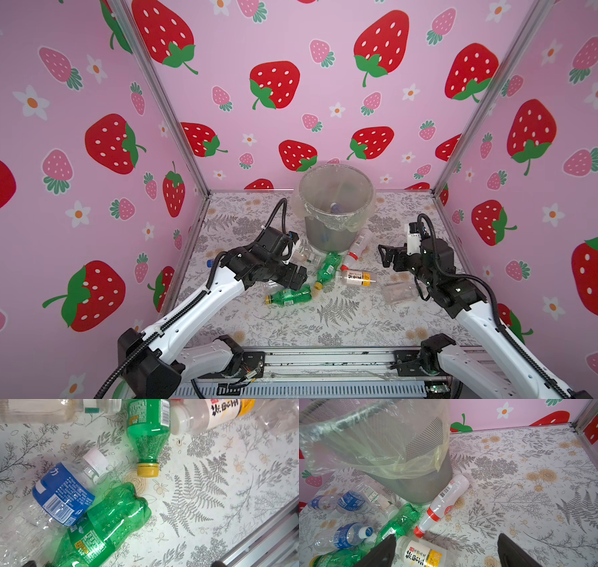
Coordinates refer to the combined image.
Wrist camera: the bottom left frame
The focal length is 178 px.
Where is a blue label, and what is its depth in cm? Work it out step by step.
Position in the image: (58, 503)
Endpoints: (43, 477), (81, 514)
Size in the image = sqrt((81 - 43)^2 + (514 - 477)^2) = 53 px
Physical size: about 6.1 cm
Depth = focal length * physical size / size in the image = 178 * 6.1 / 53 = 20.5 cm
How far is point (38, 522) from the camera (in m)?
0.25
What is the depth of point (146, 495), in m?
0.28
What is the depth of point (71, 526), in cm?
22.4
